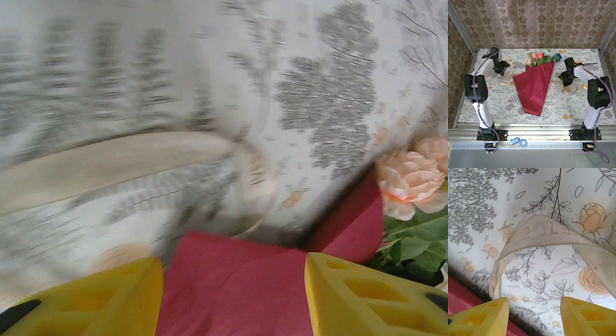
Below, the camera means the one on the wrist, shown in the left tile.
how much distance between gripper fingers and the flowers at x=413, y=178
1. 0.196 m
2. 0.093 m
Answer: 1
